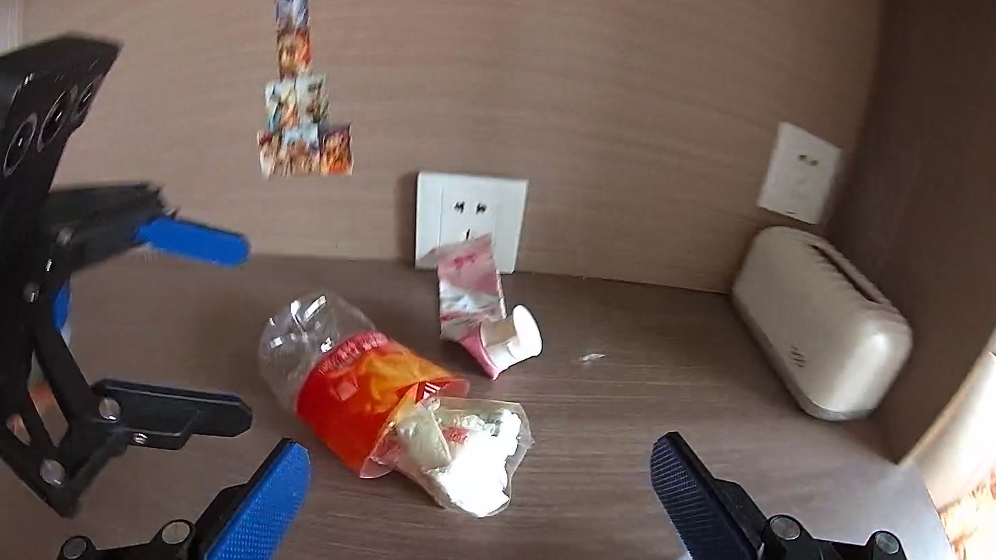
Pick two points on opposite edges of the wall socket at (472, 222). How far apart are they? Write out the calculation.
Actual size ≈ 8.4 cm
Edges: (417, 219), (521, 226)
Size in the image = √((521 - 417)² + (226 - 219)²) = 104 px
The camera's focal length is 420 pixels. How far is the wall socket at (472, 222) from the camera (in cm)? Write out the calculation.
Distance from the camera = focal length · actual size / size in the image = 420 · 8.4 / 104 = 33.9 cm
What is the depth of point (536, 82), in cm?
27.0
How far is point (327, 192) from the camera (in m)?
0.325
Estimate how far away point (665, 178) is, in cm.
31.1
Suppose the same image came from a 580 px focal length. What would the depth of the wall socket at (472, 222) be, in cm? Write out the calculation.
Distance from the camera = focal length · actual size / size in the image = 580 · 8.4 / 104 = 46.8 cm
